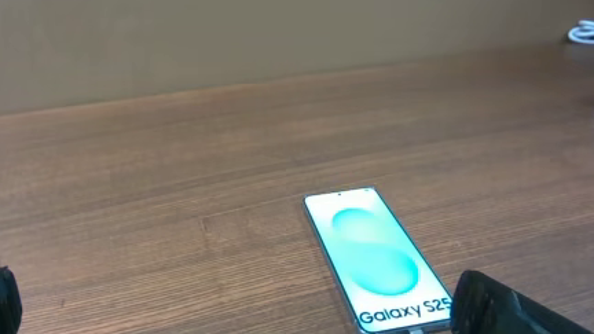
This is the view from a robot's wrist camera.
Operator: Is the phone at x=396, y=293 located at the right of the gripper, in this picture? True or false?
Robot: True.
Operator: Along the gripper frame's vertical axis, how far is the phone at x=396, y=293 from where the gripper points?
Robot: Shift 15.8 cm down.
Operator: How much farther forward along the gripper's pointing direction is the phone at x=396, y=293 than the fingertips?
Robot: 15.3 cm ahead.
